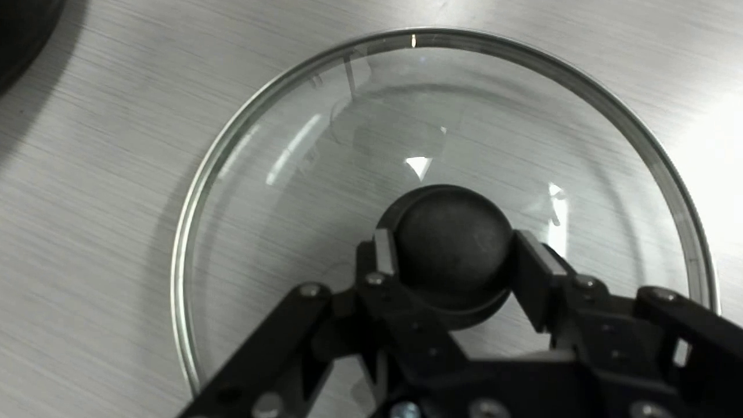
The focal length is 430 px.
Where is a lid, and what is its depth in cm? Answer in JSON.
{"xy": [419, 108], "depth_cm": 23.6}
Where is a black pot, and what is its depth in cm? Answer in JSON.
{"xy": [21, 45], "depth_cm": 24.7}
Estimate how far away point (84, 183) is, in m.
0.24
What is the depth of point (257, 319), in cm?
22.0
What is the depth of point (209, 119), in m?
0.25
